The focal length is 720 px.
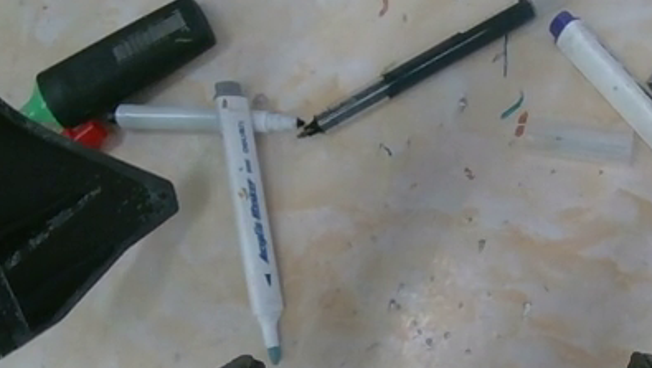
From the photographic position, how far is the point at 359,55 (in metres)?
0.303

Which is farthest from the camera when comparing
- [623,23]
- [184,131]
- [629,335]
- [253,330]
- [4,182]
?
[184,131]

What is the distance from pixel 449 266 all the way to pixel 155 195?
109 millimetres

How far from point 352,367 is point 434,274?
0.159 feet

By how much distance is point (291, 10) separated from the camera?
31.7cm

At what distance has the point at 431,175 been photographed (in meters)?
0.282

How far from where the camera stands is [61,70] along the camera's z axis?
1.076 feet

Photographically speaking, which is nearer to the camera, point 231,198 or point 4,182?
point 4,182

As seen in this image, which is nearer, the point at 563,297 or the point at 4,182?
the point at 4,182

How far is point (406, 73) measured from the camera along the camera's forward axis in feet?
0.941

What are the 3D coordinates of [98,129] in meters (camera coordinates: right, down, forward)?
(-0.093, -0.021, 0.327)

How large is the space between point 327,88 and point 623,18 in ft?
0.396

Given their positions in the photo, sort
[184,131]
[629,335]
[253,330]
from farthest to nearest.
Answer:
[184,131] > [253,330] > [629,335]

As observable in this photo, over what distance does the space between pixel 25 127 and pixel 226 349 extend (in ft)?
0.396

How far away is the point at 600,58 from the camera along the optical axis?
260 millimetres

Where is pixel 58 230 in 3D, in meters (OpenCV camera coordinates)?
(-0.079, 0.015, 0.235)

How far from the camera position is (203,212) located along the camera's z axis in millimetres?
312

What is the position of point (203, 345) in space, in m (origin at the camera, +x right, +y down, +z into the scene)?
(-0.049, 0.066, 0.299)

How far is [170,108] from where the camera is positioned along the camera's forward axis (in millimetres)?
319

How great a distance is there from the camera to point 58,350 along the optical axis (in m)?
0.321

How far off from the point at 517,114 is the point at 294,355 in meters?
0.129

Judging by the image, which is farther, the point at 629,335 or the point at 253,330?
the point at 253,330

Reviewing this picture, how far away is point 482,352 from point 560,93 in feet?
0.343
